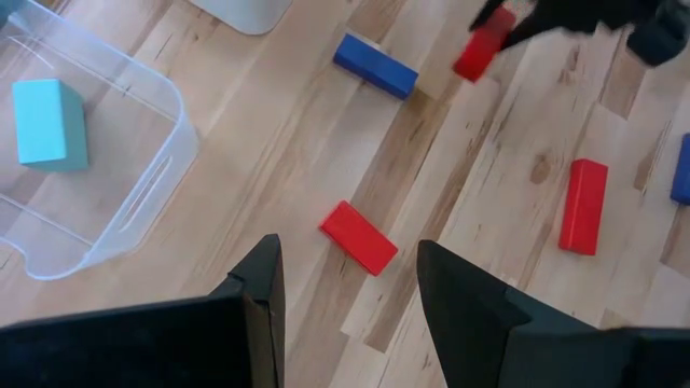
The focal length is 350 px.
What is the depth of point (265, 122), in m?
0.307
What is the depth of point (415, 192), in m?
0.322
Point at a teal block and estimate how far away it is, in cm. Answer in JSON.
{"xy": [49, 122], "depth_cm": 24.6}
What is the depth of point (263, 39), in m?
0.315
